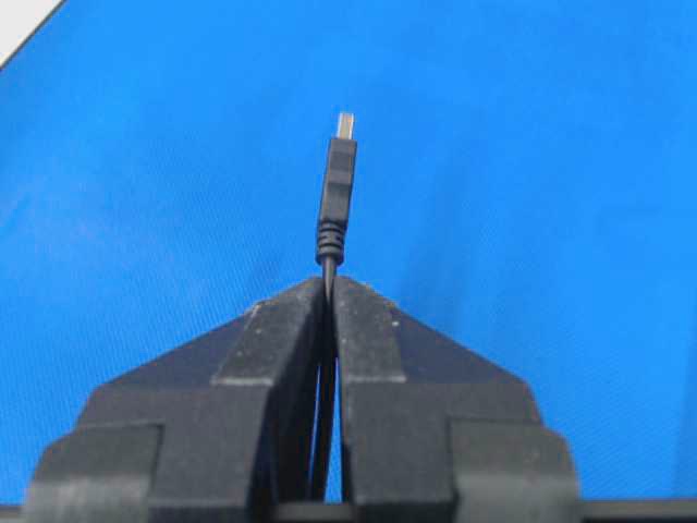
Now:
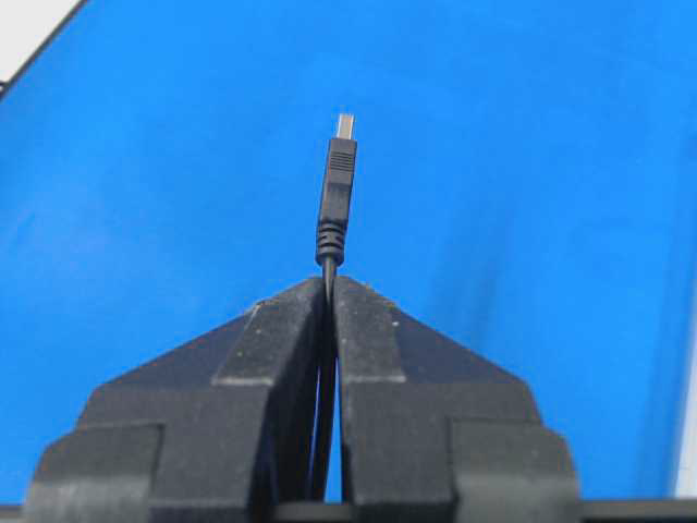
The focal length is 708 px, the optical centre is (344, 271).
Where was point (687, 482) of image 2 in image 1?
out of view
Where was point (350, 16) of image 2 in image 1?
out of view
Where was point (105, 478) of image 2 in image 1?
on the gripper
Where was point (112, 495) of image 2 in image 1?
on the gripper
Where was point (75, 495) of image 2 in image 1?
on the gripper
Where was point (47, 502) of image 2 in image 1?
on the gripper
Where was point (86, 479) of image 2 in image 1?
on the gripper
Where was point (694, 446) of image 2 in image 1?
out of view
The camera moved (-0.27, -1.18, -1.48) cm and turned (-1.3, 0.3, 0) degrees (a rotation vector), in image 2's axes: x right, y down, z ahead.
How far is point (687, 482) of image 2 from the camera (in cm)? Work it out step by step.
Match in image 1: out of view, so can't triangulate
Estimated depth ~ 23.2 cm
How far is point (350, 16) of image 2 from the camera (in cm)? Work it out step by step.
Match in image 1: out of view, so can't triangulate
Estimated depth ~ 35.0 cm
